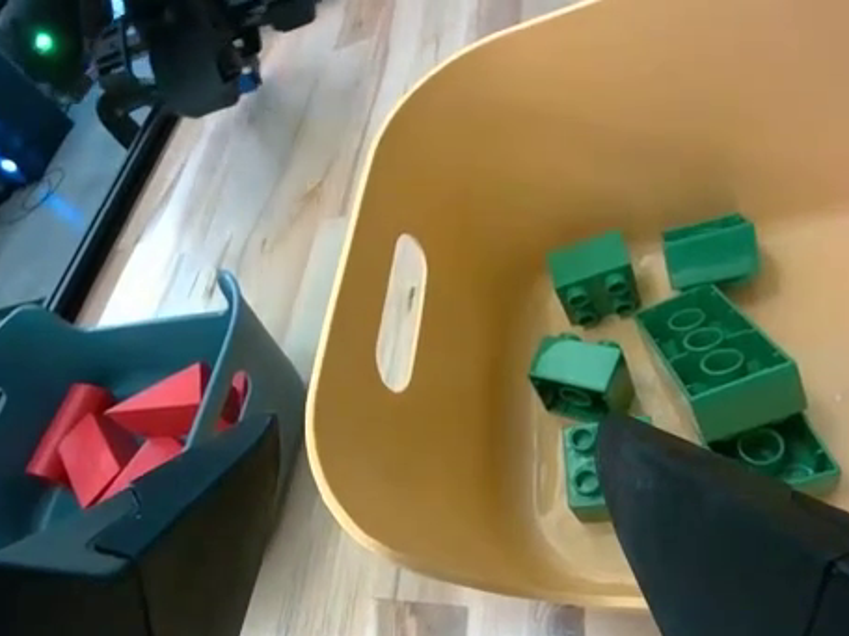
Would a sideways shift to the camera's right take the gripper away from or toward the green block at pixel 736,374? Toward.
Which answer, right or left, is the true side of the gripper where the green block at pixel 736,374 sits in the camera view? Right.
